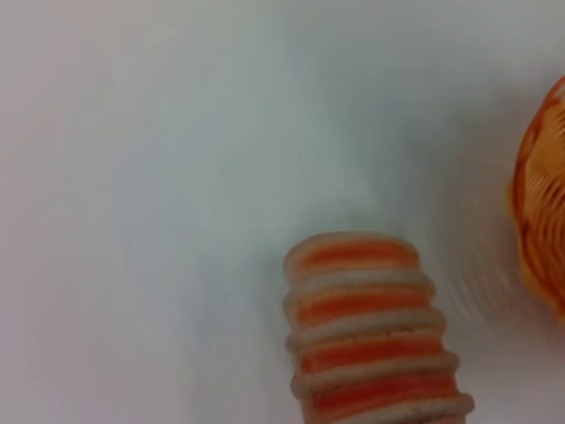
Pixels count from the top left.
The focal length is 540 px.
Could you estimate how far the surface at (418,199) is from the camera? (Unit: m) 0.268 meters
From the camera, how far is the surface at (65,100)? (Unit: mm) 267 millimeters
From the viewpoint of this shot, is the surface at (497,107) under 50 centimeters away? yep
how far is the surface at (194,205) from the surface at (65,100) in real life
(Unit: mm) 84 millimeters
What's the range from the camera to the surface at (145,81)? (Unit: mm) 276 millimeters
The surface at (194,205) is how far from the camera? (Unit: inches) 10.0 inches
